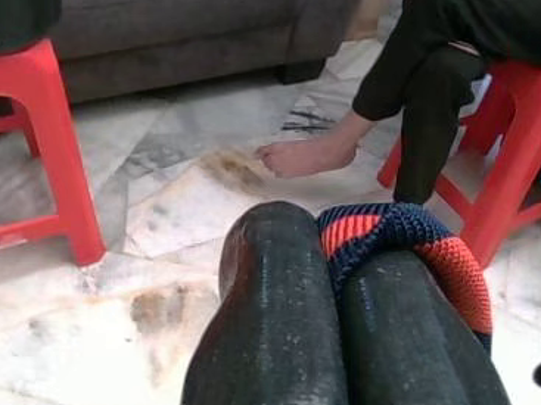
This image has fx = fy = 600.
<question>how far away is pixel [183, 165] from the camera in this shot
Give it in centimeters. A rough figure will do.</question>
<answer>135cm</answer>
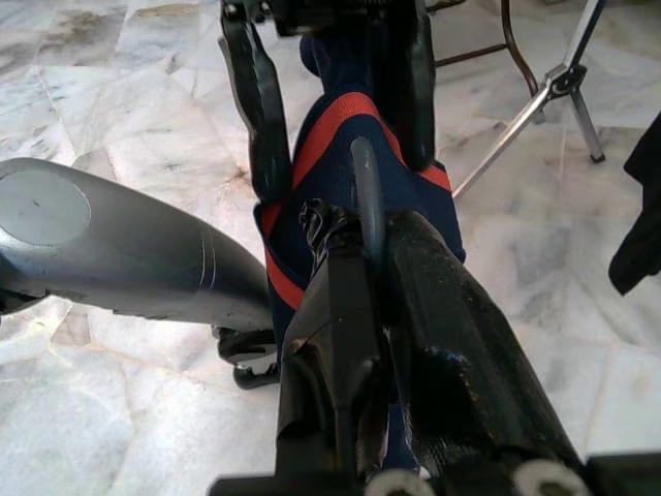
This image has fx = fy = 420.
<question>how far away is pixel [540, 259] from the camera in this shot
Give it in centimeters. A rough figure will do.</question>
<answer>91cm</answer>
